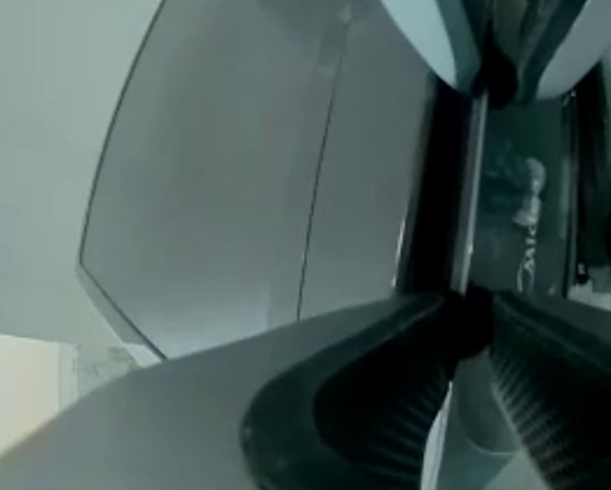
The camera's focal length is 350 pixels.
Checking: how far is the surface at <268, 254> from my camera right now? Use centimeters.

16.9 centimeters

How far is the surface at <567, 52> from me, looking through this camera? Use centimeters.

6.8 centimeters

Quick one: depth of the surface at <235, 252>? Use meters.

0.186 meters

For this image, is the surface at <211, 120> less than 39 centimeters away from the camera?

yep

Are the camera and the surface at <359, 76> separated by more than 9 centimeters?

yep

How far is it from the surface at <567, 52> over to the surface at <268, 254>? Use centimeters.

14.3 centimeters

